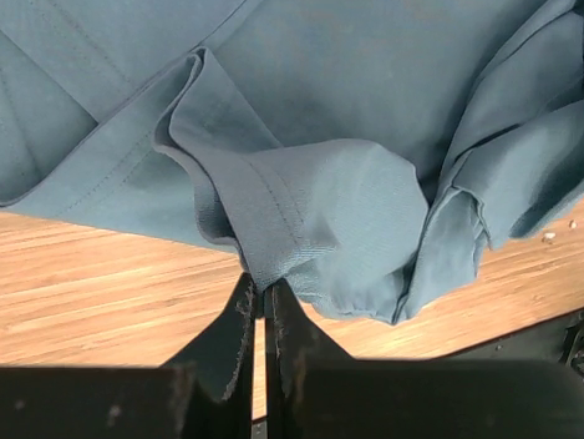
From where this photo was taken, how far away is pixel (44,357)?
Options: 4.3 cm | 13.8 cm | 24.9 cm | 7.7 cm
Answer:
24.9 cm
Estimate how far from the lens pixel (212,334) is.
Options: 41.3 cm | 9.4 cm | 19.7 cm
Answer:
9.4 cm
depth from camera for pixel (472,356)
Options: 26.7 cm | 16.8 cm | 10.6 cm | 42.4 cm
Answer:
42.4 cm
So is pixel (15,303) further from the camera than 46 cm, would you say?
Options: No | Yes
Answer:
No
